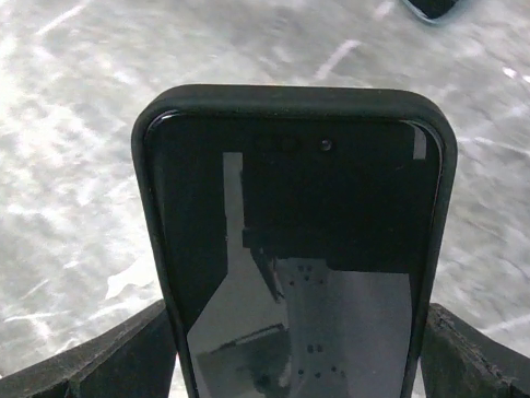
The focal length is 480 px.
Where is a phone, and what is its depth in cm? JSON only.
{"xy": [296, 176], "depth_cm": 11.3}
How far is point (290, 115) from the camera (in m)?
0.105
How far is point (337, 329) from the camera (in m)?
0.139
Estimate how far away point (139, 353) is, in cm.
11.2
